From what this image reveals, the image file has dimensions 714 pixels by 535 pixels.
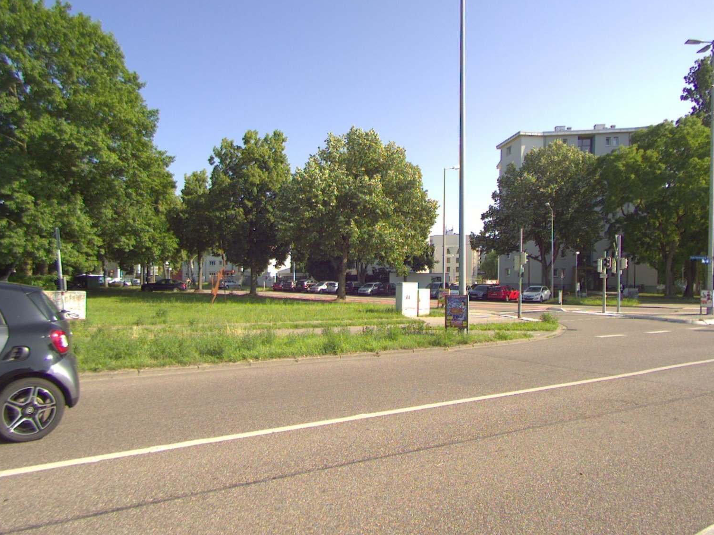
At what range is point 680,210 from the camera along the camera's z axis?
50.4 m

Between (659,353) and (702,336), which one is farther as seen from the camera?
(702,336)

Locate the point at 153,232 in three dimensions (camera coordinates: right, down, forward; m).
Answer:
(-15.45, -2.52, 34.35)

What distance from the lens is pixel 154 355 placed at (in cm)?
843

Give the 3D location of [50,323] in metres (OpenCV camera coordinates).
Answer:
(-3.04, 0.54, 4.41)

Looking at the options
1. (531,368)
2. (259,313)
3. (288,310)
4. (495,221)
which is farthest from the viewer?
(495,221)

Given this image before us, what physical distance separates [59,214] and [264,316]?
18.7 m

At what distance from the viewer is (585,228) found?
61.3 meters

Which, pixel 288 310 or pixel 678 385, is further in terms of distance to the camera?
pixel 288 310

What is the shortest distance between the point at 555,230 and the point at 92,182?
45228 millimetres

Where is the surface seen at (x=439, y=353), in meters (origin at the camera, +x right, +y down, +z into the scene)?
(1.79, 1.82, 10.35)

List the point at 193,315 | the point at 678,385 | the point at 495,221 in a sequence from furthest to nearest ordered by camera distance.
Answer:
the point at 495,221
the point at 193,315
the point at 678,385

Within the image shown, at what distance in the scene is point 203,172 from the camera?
4708 centimetres

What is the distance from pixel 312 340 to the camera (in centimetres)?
1054

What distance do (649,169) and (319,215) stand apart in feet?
113

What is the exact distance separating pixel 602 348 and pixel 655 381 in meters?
3.75

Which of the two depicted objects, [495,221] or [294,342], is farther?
[495,221]

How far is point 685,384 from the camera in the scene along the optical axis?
743 cm

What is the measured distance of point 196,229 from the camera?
40117 mm

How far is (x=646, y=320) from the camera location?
2024cm

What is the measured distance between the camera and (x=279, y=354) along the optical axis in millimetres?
9117

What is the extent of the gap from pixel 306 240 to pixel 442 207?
443 inches

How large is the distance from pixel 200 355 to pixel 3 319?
440 cm
